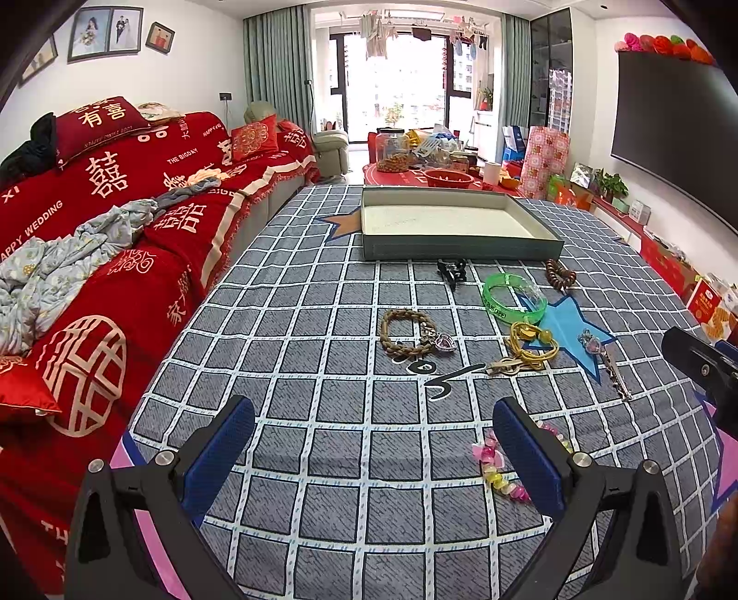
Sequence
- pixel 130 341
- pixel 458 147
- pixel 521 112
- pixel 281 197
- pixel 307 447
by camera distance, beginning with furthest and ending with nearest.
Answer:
1. pixel 521 112
2. pixel 281 197
3. pixel 458 147
4. pixel 130 341
5. pixel 307 447

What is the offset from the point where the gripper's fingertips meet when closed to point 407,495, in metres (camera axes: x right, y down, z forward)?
(0.021, 0.075, 0.018)

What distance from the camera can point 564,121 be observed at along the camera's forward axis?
6.036 ft

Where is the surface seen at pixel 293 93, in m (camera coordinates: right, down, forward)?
(-0.931, -2.626, 2.498)

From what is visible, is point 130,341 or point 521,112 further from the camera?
point 521,112

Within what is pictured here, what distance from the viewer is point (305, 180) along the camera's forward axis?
222.6 cm

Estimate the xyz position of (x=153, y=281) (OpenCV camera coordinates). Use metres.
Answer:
(-0.626, -0.099, 0.633)

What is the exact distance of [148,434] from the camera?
165 millimetres

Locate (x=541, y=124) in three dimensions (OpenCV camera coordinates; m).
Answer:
(1.904, -2.157, 2.247)

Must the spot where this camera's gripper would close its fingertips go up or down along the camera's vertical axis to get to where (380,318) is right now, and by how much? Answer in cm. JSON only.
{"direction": "up", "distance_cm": 3.3}

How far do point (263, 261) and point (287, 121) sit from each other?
2811 mm

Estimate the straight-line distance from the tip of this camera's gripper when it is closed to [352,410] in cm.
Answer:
7.7

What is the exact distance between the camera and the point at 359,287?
0.31 meters

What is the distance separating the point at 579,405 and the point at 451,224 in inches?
13.42

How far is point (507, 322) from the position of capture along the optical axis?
0.867 ft

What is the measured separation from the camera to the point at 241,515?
0.436 feet

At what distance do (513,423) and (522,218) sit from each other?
1.573 ft

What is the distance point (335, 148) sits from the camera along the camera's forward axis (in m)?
2.27

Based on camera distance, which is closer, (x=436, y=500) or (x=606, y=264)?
(x=436, y=500)

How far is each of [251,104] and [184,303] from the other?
7.920ft

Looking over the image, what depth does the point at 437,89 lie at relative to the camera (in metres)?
3.51

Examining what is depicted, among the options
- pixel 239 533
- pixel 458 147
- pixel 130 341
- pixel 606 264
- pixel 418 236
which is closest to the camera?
pixel 239 533

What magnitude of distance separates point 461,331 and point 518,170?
2.94 meters

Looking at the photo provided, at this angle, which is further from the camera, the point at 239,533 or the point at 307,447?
the point at 307,447

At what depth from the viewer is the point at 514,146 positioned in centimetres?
251.8

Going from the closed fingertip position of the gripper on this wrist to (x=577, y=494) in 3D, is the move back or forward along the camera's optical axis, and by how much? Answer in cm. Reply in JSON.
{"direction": "back", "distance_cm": 8.4}

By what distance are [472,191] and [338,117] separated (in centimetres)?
465.8
